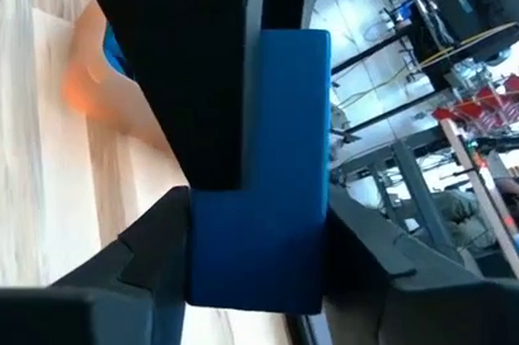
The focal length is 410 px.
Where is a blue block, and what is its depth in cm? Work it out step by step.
Location: (258, 235)
Endpoints: (255, 310), (264, 31)
Size in pixels = sqrt((264 - 255)^2 + (310 - 31)^2) = 279 px
Actual size: about 6.0 cm
Distance = focal length * actual size / size in pixels = 410 * 6.0 / 279 = 8.8 cm
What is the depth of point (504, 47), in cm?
257.0
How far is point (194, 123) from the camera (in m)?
0.084
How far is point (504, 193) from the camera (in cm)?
294.7
